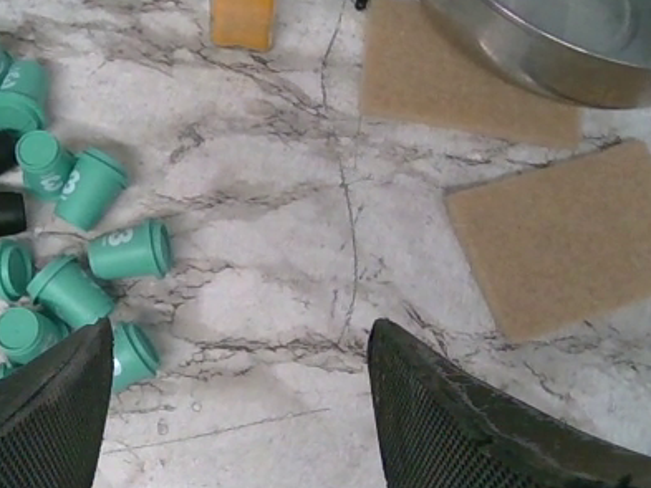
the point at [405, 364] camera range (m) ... 0.11
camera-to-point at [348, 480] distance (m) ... 0.36
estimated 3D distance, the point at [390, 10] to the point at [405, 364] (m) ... 0.41
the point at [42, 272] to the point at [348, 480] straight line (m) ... 0.21
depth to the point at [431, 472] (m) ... 0.10
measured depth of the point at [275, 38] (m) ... 0.46
